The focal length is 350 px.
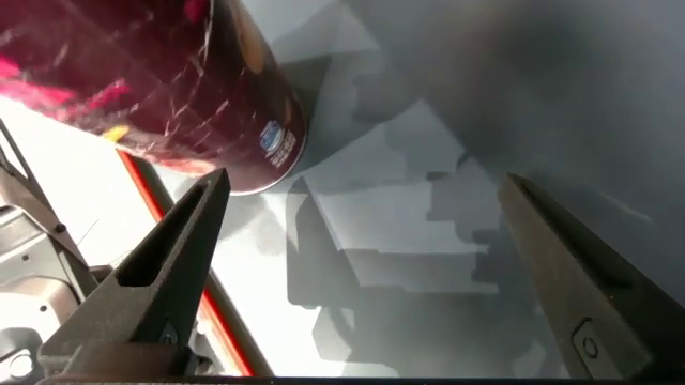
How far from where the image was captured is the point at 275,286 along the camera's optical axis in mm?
172

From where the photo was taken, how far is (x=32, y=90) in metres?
0.067

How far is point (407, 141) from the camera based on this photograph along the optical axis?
18.0 cm

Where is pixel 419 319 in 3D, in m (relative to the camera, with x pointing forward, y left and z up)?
(0.161, -0.036, -0.058)

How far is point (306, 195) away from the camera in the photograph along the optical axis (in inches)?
7.12

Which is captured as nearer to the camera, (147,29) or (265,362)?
(147,29)

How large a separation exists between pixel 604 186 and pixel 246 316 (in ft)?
0.598

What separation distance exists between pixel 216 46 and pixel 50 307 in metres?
0.353

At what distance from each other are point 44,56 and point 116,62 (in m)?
0.012

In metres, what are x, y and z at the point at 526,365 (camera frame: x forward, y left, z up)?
(0.151, -0.081, -0.075)

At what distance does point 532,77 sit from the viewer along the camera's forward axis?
0.180m

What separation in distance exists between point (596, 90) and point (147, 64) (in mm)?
199

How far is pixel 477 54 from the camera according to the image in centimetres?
18.6

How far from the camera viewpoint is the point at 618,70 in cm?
17.6

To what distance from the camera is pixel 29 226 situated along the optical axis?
0.343 metres

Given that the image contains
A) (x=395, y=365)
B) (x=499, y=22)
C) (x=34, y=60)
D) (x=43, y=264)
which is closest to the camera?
(x=34, y=60)

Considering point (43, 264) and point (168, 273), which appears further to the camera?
point (43, 264)

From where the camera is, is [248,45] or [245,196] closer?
[248,45]

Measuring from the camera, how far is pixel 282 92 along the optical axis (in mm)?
142

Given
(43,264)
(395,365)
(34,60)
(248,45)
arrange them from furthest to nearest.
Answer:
(43,264) → (395,365) → (248,45) → (34,60)

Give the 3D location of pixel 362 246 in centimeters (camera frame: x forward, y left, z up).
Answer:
(17.1, -1.1, -2.6)

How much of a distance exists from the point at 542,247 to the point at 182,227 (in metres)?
0.099

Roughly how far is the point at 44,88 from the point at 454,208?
0.508 feet
